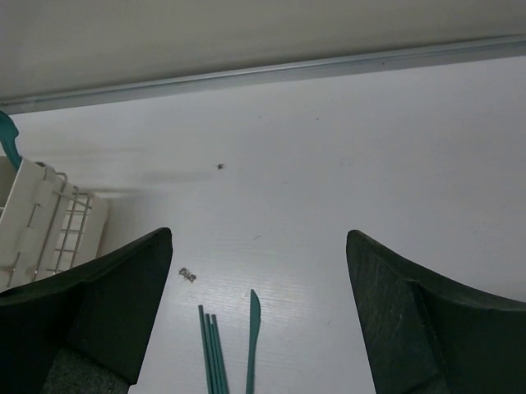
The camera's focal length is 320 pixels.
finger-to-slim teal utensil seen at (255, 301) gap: 29.2 centimeters.
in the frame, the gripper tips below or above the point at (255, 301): Above.
